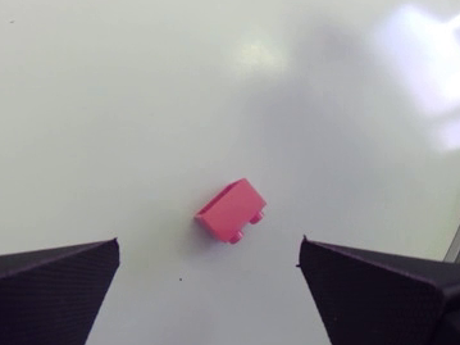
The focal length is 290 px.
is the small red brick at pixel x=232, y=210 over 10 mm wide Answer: Yes.
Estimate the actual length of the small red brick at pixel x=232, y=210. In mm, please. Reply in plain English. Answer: My estimate is 34 mm.
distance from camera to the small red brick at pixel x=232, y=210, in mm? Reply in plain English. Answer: I'd say 149 mm.
